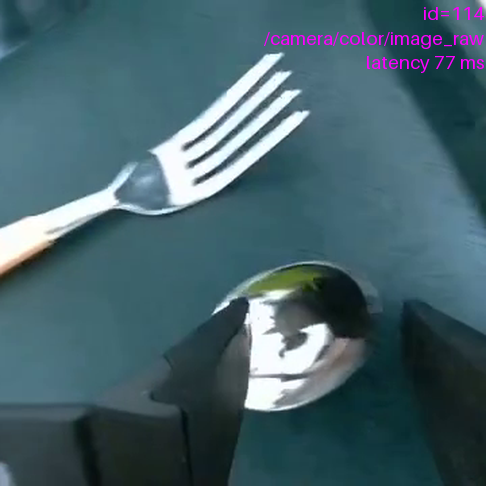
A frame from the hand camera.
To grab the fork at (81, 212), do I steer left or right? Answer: Pretty sure it's left.
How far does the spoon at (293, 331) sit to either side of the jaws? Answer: Maybe 0.9 centimeters left.
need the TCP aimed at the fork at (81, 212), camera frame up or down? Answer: Up.
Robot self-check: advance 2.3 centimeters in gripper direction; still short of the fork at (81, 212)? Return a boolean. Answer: true
